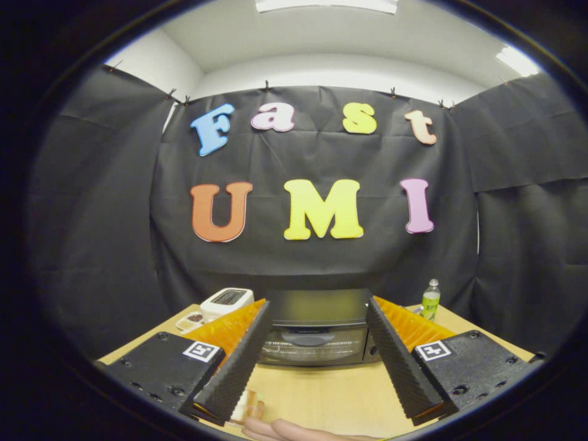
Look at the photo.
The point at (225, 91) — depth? 45.4in.
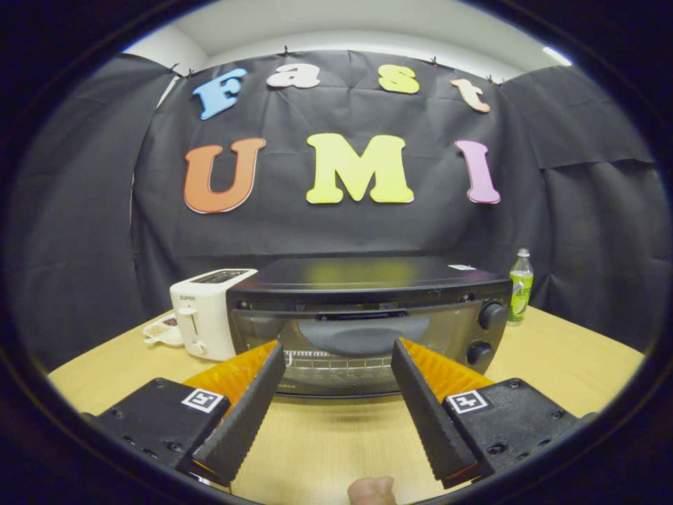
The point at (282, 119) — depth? 28.8in.
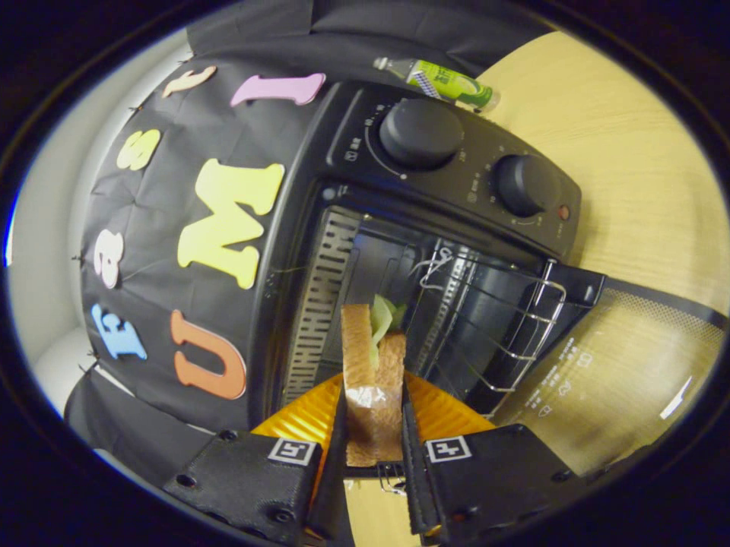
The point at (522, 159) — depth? 3.7in.
